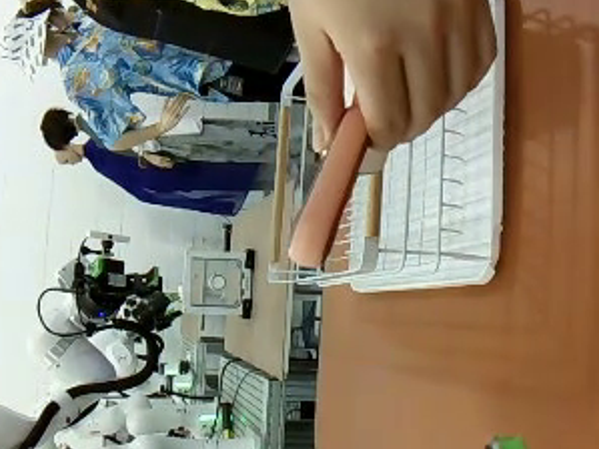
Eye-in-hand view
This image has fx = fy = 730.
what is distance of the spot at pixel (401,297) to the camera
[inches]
Approximately 36.6 in
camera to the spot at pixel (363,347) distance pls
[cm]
Approximately 104.9 cm
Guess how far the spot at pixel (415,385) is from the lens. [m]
Approximately 0.859 m
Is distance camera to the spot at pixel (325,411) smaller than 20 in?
Nope
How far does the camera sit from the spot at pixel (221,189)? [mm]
Approximately 4897 mm
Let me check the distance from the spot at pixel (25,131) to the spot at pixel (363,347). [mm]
Approximately 4219 mm
